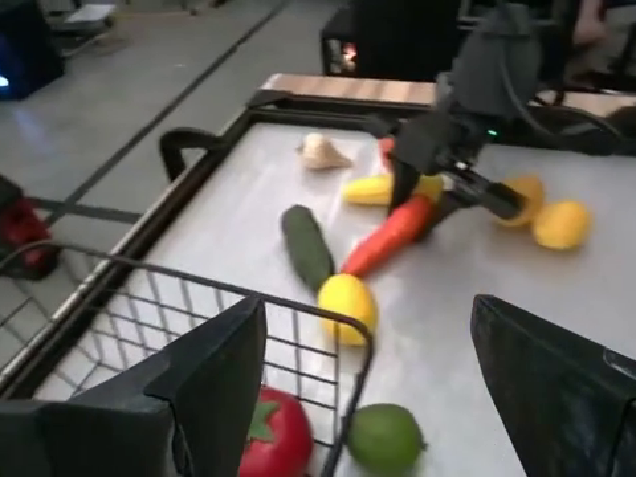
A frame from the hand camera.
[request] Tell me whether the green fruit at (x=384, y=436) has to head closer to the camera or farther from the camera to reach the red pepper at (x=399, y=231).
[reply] Farther.
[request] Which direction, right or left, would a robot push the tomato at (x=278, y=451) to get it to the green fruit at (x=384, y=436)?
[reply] Right.
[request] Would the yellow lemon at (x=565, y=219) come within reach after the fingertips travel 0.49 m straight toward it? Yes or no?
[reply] Yes.
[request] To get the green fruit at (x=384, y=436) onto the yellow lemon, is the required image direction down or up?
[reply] Up.
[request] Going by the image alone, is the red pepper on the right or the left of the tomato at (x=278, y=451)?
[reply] Right.
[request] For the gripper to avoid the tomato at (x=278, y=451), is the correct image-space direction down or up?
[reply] Up.
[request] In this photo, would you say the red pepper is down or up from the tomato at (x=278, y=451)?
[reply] Up.
